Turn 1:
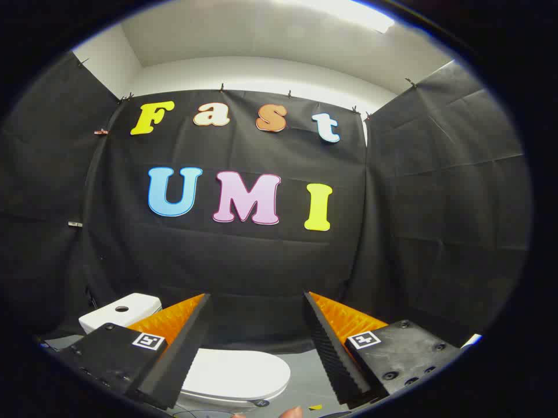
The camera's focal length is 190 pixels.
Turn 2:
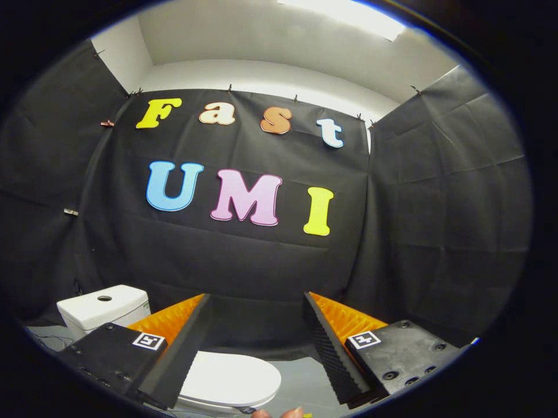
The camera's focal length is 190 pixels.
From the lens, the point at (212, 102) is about 45 inches away.
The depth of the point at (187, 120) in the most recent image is 41 inches.
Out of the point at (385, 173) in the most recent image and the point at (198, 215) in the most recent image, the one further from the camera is the point at (385, 173) in the most recent image.
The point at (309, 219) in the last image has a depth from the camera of 41 inches.
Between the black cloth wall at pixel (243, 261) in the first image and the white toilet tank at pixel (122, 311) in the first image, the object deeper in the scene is the black cloth wall.
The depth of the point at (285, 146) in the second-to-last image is 44 inches.
